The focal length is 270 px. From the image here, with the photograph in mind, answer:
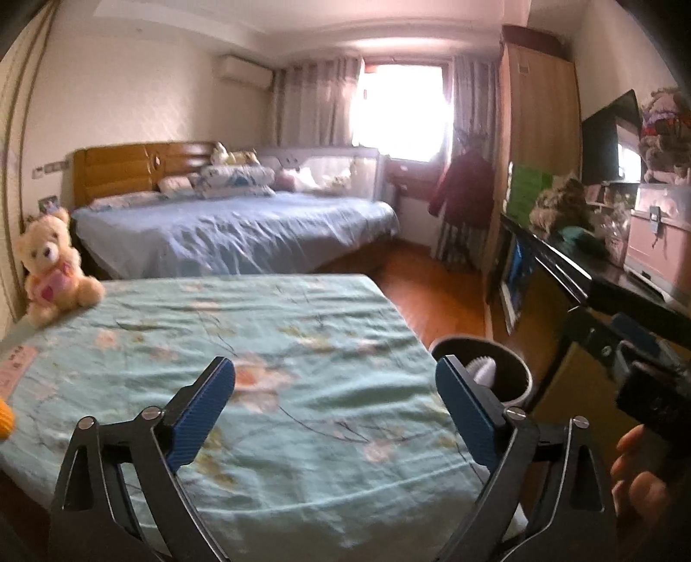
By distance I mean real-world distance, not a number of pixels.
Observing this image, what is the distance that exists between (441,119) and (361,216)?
1796 millimetres

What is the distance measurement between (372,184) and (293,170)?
0.827 m

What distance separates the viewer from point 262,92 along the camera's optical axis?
9.585 ft

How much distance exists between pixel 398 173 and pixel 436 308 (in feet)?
5.709

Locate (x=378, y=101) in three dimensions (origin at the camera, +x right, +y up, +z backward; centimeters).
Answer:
(52.5, 211.2, -253.5)

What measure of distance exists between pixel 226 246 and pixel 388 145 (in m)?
2.604

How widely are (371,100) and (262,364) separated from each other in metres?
3.221

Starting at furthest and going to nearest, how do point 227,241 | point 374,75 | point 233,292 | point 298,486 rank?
point 374,75 > point 227,241 > point 233,292 > point 298,486

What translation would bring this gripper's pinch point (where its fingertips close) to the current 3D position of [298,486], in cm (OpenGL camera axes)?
(-2.9, -13.4, -4.5)

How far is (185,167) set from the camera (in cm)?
235.3

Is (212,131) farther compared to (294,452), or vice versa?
(212,131)

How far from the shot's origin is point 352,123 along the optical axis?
263.0 cm

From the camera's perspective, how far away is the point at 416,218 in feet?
8.977

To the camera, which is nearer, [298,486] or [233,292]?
[298,486]

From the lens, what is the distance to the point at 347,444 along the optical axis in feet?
0.730

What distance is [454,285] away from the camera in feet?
6.486

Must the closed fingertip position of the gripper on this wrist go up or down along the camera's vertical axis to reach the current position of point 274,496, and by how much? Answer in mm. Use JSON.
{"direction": "down", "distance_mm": 138}

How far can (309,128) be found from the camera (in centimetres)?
288.3

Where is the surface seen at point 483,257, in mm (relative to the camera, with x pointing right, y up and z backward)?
(1437, 257, -2240)

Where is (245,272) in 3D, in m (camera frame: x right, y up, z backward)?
(-0.251, 0.035, -0.745)

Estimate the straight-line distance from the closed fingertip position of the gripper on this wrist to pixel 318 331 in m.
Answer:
0.277

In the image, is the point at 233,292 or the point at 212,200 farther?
the point at 212,200

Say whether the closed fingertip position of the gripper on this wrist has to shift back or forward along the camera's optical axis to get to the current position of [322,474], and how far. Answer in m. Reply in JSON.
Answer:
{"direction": "forward", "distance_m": 0.058}

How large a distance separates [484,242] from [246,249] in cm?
228.3

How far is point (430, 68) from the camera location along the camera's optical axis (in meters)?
2.096

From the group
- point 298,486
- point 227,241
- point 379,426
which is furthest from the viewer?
point 227,241

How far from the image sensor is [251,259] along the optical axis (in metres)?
0.771
